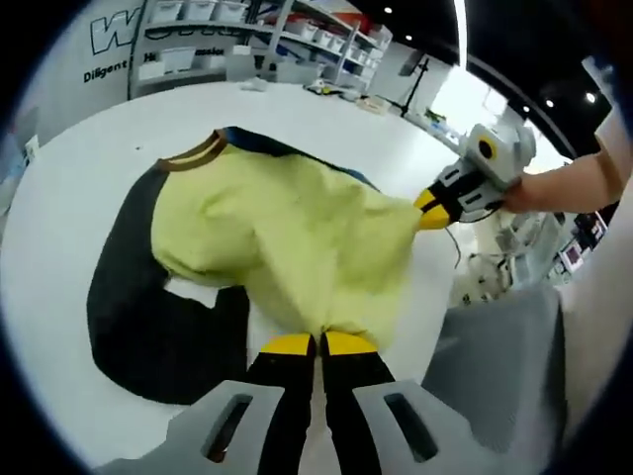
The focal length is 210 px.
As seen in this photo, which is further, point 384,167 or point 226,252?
point 384,167

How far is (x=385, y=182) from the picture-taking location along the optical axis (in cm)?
44.3

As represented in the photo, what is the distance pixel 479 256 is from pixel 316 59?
398.1 centimetres

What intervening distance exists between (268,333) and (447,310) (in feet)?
0.843

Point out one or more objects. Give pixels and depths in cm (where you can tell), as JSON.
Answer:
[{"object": "white table", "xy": [58, 198]}, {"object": "dark sleeve", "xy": [148, 317], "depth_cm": 13.2}, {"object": "brown collar", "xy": [194, 153], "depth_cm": 29.0}]

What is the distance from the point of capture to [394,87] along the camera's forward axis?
12.873 feet

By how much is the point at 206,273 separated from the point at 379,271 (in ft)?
0.553

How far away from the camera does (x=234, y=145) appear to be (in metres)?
0.331

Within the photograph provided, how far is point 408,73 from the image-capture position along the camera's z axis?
4.449 ft

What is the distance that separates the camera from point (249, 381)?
5.6 cm

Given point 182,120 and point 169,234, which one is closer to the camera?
point 169,234

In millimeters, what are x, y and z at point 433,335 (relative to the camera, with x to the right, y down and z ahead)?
(144, 126, 218)

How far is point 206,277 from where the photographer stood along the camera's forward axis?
0.581ft

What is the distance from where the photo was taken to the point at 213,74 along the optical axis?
4.708ft

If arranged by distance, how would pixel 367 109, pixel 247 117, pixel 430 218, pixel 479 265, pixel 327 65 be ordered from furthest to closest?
pixel 327 65
pixel 479 265
pixel 367 109
pixel 247 117
pixel 430 218

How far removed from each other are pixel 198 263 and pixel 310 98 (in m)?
0.997

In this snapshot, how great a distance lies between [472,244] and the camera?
1.983 m

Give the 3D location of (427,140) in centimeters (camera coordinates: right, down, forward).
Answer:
(75.4, -68.2, 122.3)
